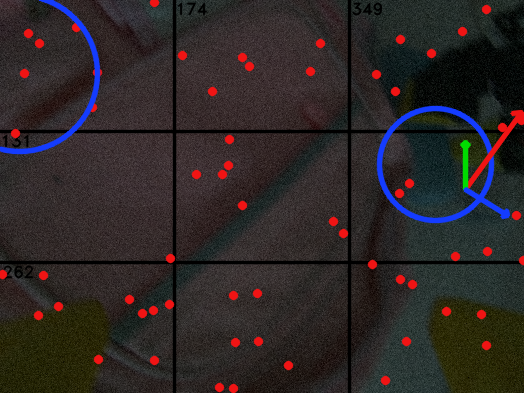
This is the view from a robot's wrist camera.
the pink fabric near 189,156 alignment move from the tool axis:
left: 3.9 cm and up: 1.9 cm
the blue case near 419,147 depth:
32.0 cm
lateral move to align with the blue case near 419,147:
right: 15.4 cm
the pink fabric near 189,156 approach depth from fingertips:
8.6 cm
